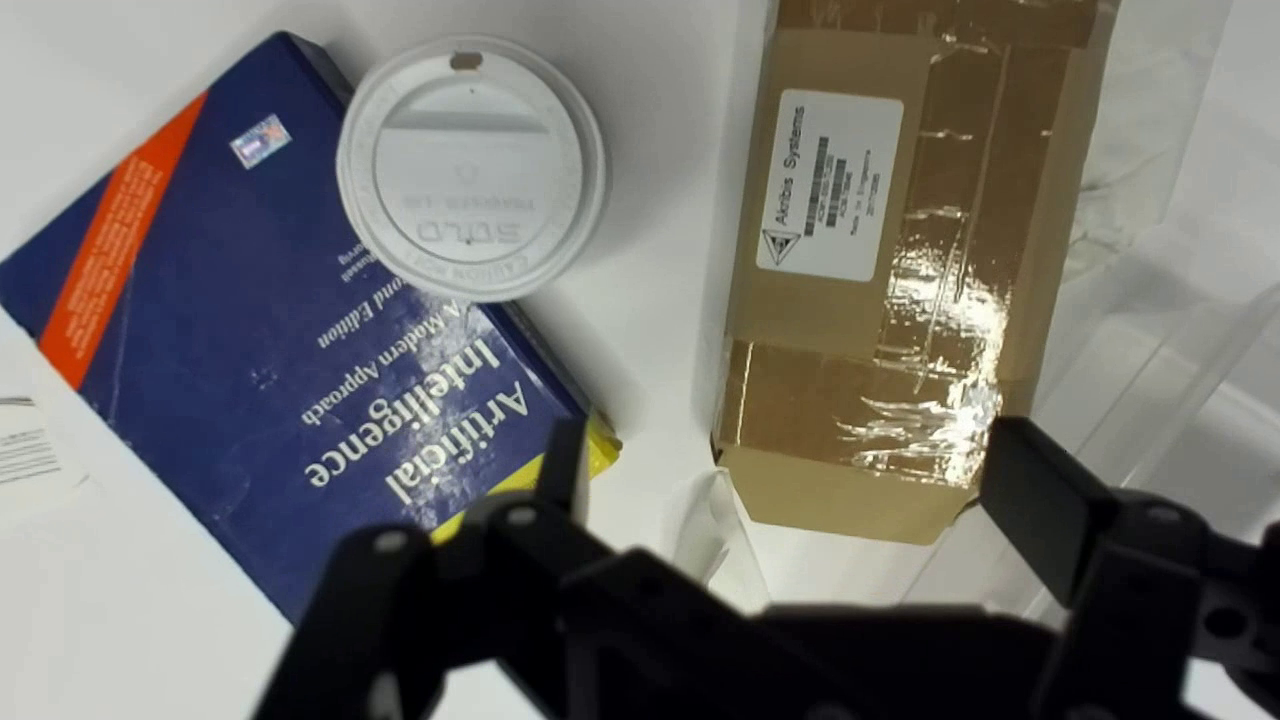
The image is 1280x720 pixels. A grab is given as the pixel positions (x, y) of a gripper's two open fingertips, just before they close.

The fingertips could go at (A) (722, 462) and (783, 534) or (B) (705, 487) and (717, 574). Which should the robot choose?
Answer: B

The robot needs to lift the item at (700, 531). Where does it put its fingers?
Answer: [[672, 497], [730, 570]]

